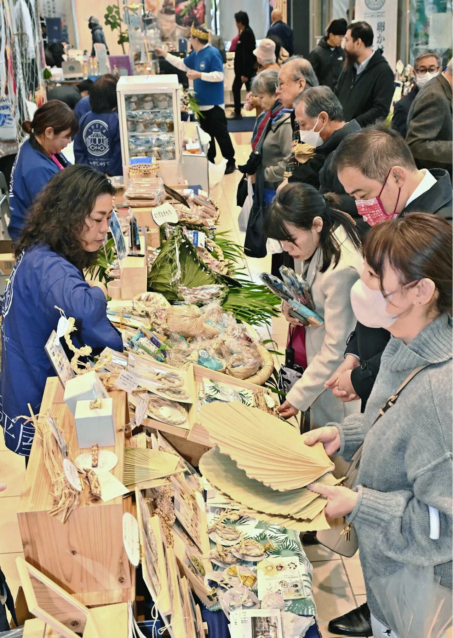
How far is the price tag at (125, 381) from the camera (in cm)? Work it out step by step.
Edges: (118, 375), (138, 386)
Physical size: about 6.9 cm
Apparent size = sqrt((138 - 118)^2 + (386 - 375)^2) = 23 px
Focal length: about 630 px
Distance from the camera = focal length * physical size / apparent size = 630 * 6.9 / 23 = 189.0 cm
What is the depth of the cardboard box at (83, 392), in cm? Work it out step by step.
Edges: (64, 401), (101, 382)
Physical size: about 11.7 cm
Apparent size = sqrt((101 - 64)^2 + (401 - 382)^2) = 42 px
Distance from the camera = focal length * physical size / apparent size = 630 * 11.7 / 42 = 175.5 cm
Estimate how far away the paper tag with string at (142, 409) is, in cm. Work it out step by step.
Edges: (144, 393), (138, 426)
Physical size: about 10.7 cm
Apparent size = sqrt((144 - 138)^2 + (426 - 393)^2) = 34 px
Distance from the camera = focal length * physical size / apparent size = 630 * 10.7 / 34 = 198.3 cm
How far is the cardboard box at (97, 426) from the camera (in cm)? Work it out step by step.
Edges: (100, 399), (100, 446)
Physical size: about 12.7 cm
Apparent size = 446 - 399 = 47 px
Distance from the camera = focal length * physical size / apparent size = 630 * 12.7 / 47 = 170.2 cm
